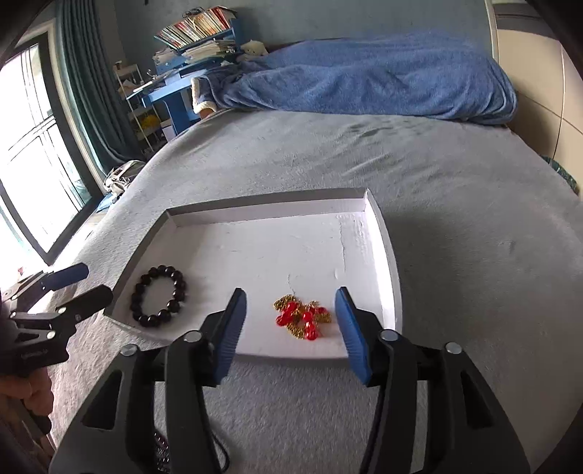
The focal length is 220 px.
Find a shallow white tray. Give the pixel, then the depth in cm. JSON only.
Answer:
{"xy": [262, 210], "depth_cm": 28.6}

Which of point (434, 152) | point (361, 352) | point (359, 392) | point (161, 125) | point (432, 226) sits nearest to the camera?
point (361, 352)

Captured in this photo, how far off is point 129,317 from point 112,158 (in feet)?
6.088

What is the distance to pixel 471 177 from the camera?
30.1cm

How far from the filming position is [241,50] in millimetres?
1113

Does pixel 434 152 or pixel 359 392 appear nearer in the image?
pixel 359 392

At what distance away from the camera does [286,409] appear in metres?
0.133

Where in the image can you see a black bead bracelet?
[159, 300]

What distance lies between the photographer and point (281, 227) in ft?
0.907

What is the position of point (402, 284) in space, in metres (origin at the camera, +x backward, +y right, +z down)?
(-0.194, 0.109, 0.044)

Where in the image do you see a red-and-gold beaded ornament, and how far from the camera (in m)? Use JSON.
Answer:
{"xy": [303, 315], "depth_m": 0.166}

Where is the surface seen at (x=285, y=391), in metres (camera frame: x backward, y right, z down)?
(-0.145, -0.002, 0.117)

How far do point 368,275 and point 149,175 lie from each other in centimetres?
57.7

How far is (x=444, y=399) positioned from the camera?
0.040m

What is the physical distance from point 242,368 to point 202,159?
0.505 meters

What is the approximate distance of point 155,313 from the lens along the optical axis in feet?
0.697

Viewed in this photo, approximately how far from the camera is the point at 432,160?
355 mm

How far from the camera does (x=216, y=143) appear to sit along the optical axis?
590mm

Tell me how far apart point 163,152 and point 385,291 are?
0.683 meters

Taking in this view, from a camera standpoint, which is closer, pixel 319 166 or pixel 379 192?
pixel 379 192
